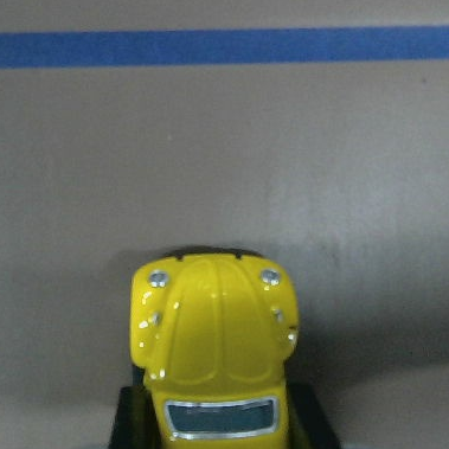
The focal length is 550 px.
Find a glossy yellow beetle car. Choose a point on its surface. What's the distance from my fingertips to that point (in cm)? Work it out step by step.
Where the fingertips would meet: pixel (220, 413), depth: about 16.0 cm
Glossy yellow beetle car: pixel (213, 315), depth: about 14.7 cm
Ahead = object depth - fingertip depth = 14.7 - 16.0 = -1.3 cm
Right of the fingertips: about -0.3 cm
Down from the fingertips: about -3.1 cm
Distance = sqrt(ahead^2 + right^2 + down^2) = sqrt((-1.3)^2 + (-0.3)^2 + (-3.1)^2) = 3.4 cm
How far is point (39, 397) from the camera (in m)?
0.174
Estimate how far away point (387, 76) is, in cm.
17.2
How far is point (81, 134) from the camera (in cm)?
16.6
